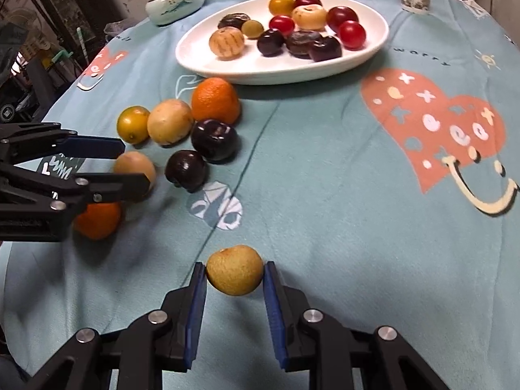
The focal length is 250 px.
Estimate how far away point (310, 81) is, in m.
0.20
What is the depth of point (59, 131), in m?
0.15
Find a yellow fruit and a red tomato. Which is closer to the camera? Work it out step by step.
Yellow fruit: at (234, 270), depth ≈ 10.8 cm
Red tomato: at (353, 36), depth ≈ 18.9 cm
Depths: 10.8 < 18.9
Answer: yellow fruit
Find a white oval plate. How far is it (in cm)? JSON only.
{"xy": [189, 47], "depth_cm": 26.7}
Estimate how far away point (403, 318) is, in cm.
10.5
